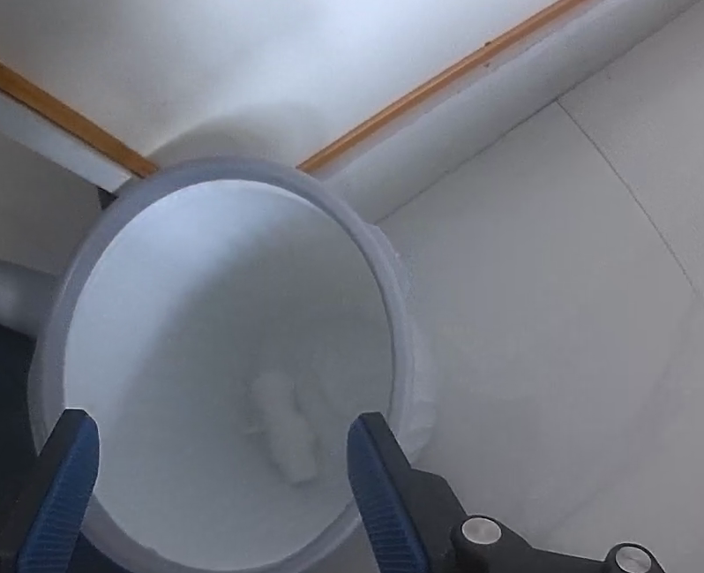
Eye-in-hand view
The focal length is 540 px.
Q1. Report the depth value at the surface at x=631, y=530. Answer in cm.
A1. ~34.2 centimetres.

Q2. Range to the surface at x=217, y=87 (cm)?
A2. ~24.3 centimetres.

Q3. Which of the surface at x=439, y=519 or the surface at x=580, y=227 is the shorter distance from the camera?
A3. The surface at x=439, y=519.

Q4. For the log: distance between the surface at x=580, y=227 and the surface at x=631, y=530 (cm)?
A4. ~23.1 centimetres.

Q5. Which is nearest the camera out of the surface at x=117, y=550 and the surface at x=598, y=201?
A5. The surface at x=117, y=550.

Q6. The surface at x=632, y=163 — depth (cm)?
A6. ~39.7 centimetres.

